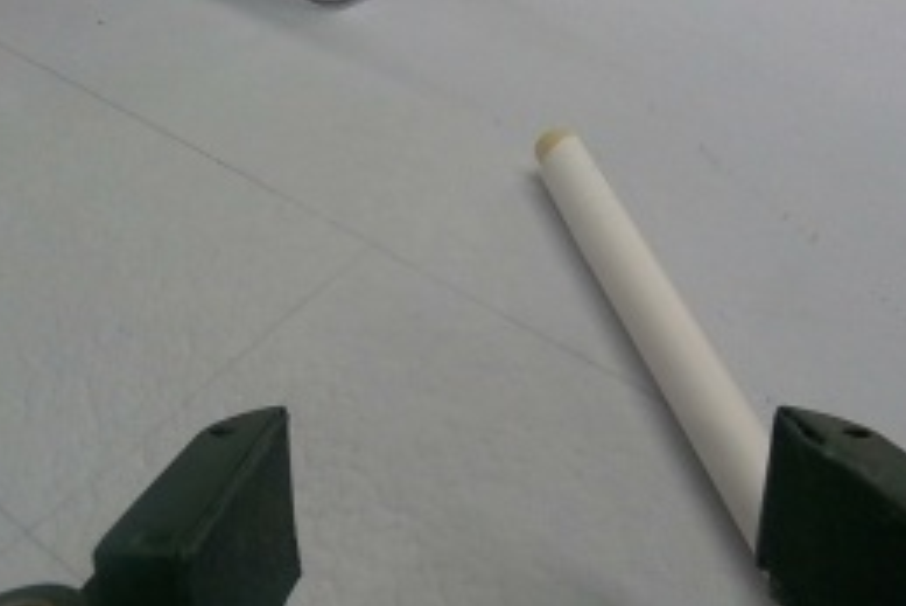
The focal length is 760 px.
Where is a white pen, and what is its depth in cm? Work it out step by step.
Pixel: (648, 327)
Edge pixels: (638, 347), (690, 318)
Span in the image = √((690 − 638)² + (347 − 318)²) = 60 px
True span ≈ 1.2 cm
Depth = focal length × true span / span in the image = 760 × 1.2 / 60 = 15.2 cm
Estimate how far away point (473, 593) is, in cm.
12.6
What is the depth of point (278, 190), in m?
0.18
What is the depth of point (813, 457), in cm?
8.6
